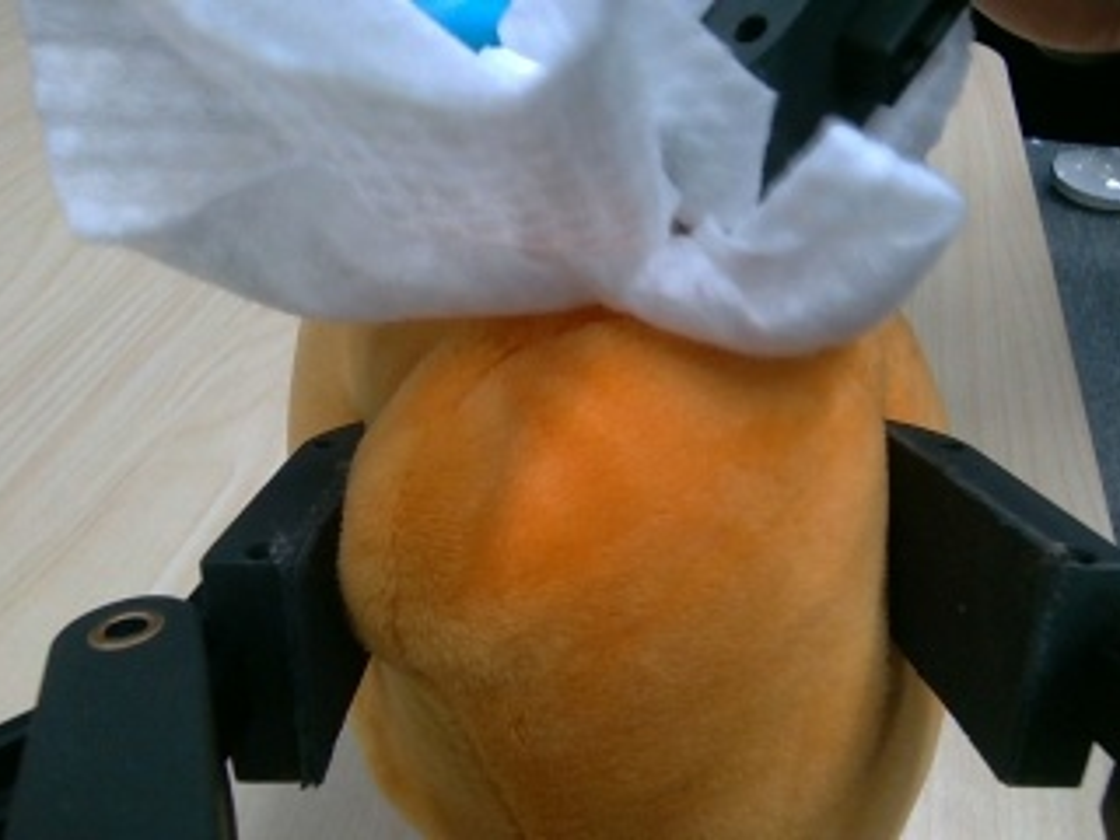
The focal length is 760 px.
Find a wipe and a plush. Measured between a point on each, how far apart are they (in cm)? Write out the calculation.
Wipe: at (376, 173), depth ≈ 5.7 cm
Plush: at (638, 680), depth ≈ 6.7 cm
Offset in the image plane ≈ 4.7 cm
Depth offset = 6.7 − 5.7 = 1.0 cm
Straight-line distance = √(offset in the image plane² + depth offset²) = √(4.7² + 1.0²) = 4.8 cm
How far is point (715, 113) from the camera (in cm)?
6.9
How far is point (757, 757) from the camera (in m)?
0.072
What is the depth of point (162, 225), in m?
0.071
